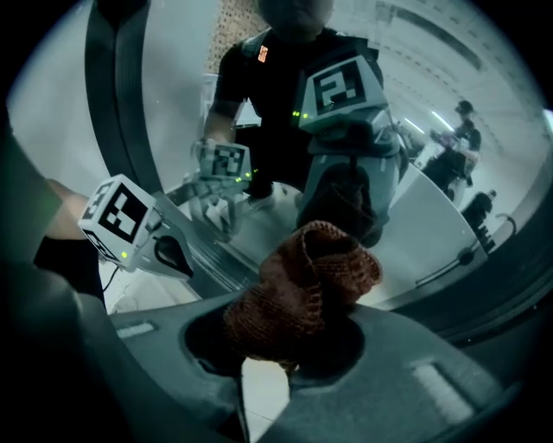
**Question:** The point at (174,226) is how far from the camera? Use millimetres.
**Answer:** approximately 198 mm

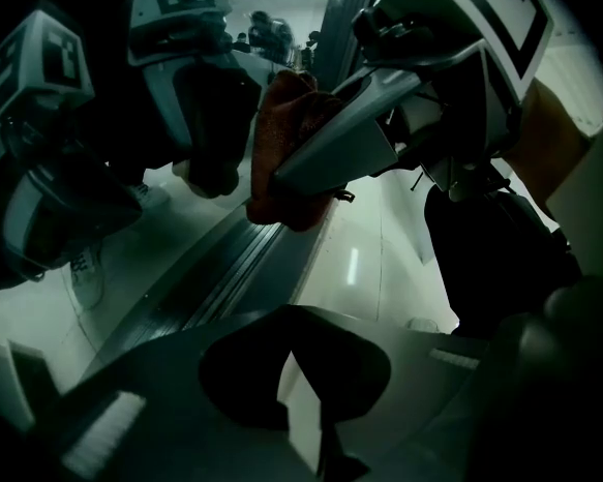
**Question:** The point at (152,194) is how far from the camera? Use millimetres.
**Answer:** approximately 417 mm

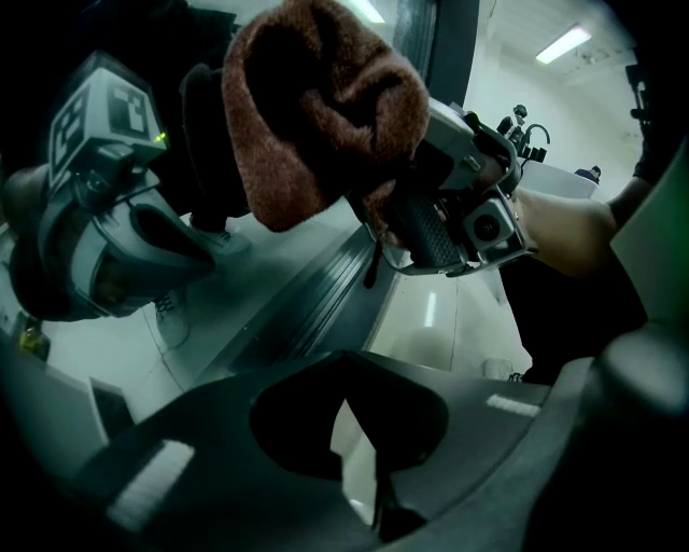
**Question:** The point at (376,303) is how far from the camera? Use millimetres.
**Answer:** approximately 319 mm

